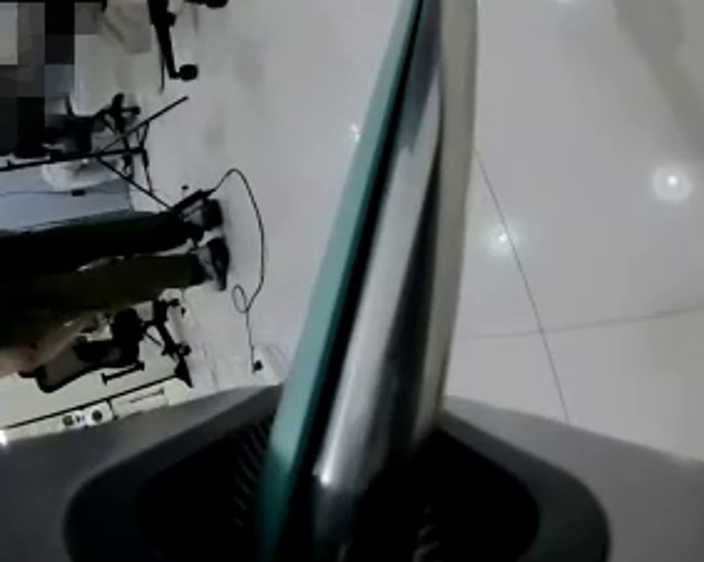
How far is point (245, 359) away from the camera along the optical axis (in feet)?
4.358

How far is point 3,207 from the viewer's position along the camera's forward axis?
2363 mm

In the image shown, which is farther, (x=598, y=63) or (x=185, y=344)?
(x=185, y=344)

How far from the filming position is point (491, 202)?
16.84 inches

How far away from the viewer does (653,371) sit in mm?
337

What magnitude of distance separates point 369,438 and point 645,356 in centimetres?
39.9

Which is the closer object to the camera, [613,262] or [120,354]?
[613,262]

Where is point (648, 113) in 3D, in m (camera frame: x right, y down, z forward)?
(0.270, -0.139, 0.268)

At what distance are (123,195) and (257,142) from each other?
280.1 cm

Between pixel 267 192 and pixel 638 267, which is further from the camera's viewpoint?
pixel 267 192

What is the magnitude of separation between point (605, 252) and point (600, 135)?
116mm

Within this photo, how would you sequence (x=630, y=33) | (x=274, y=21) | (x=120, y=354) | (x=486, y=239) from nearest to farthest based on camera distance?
(x=630, y=33) → (x=486, y=239) → (x=274, y=21) → (x=120, y=354)

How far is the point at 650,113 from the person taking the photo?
266mm

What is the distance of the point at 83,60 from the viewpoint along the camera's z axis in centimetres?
110.7

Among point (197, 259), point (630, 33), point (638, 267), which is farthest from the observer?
point (197, 259)

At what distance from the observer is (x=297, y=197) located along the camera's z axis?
29.91 inches

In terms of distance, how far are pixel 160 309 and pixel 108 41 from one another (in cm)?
162.7

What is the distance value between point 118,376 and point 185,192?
1.463 meters

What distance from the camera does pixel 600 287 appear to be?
0.358 m

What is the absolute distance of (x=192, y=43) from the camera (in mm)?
1000

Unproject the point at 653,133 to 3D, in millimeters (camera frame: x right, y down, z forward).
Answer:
(273, -121, 271)

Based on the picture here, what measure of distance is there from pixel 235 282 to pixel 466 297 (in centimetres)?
87.6

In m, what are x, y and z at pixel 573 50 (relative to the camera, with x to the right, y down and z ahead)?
(0.223, -0.216, 0.296)
